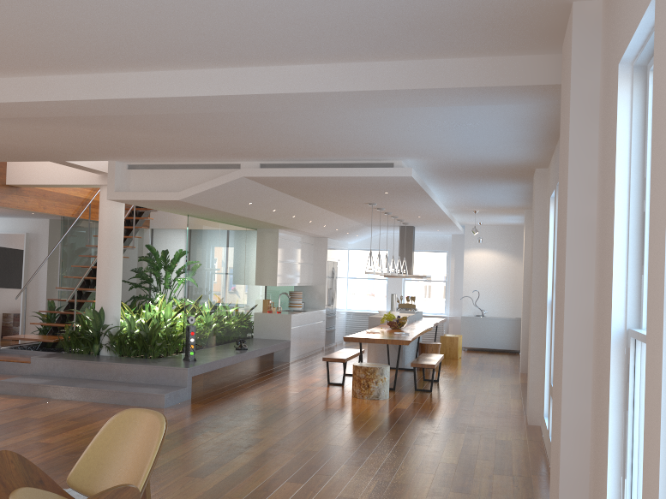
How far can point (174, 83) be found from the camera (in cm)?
491

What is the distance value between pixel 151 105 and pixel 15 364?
5.40m

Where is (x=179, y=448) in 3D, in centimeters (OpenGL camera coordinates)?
(-129, -168, -632)

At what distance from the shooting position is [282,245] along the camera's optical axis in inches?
522

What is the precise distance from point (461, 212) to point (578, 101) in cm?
1027

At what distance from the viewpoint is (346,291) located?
17.4 meters

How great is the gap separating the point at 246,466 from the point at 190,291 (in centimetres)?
488

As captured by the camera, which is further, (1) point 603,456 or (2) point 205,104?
(2) point 205,104

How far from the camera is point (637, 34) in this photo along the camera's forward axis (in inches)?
102

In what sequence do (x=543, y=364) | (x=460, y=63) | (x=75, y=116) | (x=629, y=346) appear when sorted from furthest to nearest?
(x=543, y=364) → (x=75, y=116) → (x=460, y=63) → (x=629, y=346)

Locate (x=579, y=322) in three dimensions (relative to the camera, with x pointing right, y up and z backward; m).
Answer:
(1.12, -0.33, -3.51)

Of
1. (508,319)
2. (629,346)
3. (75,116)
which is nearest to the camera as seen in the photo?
(629,346)

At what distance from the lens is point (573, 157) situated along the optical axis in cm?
354

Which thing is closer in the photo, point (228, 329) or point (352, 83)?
point (352, 83)

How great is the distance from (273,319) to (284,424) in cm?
554

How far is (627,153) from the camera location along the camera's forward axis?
291 centimetres

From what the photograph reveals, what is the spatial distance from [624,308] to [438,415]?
575 centimetres

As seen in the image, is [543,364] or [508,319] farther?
[508,319]

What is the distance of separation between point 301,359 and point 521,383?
3.84 meters

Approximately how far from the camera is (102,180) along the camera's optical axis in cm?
971

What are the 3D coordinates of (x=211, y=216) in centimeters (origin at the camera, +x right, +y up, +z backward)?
(-169, 46, -1046)

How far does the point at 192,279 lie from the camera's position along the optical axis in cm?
1046

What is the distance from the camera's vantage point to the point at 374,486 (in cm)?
543
